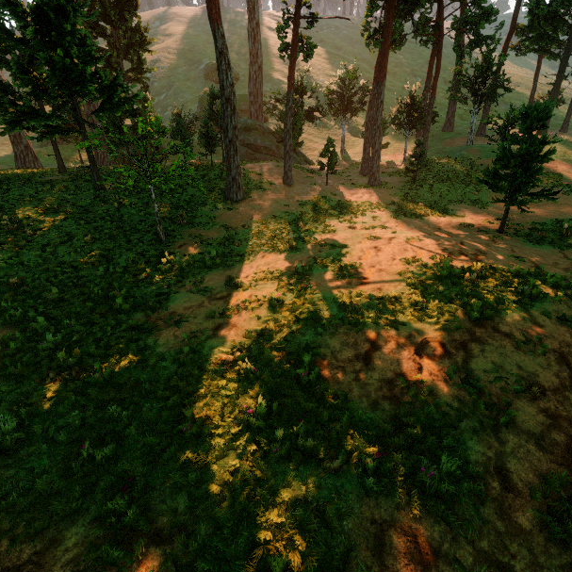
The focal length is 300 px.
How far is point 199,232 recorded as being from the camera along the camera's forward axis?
15.7 m

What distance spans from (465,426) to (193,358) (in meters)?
5.91

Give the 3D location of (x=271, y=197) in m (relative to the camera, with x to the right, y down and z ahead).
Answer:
(-0.94, -6.04, 20.50)

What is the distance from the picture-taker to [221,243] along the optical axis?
1469 centimetres

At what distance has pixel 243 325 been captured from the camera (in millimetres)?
8607

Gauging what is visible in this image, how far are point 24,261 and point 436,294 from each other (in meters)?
15.7

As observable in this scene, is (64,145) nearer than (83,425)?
No

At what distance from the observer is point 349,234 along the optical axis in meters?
15.6

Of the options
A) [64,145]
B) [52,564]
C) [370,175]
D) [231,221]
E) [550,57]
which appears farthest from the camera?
[64,145]

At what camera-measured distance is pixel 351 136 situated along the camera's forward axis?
43222 millimetres

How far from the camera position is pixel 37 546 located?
422cm

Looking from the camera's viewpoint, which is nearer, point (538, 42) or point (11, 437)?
point (11, 437)

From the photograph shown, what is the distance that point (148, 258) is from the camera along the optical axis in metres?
13.3

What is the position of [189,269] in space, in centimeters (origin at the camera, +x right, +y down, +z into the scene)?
(-404, -72, 1279)

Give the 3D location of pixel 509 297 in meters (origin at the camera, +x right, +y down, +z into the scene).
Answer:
(6.61, 0.33, 8.80)

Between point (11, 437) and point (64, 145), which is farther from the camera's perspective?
point (64, 145)

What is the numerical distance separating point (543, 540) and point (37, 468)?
7.82m

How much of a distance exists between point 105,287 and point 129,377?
5.68m

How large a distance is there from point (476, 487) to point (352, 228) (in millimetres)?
13377

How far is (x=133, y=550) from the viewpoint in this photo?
4035mm

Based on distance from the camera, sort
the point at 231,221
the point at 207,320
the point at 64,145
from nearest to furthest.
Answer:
the point at 207,320 < the point at 231,221 < the point at 64,145

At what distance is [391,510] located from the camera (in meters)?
4.40

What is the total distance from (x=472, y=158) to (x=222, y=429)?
35947mm
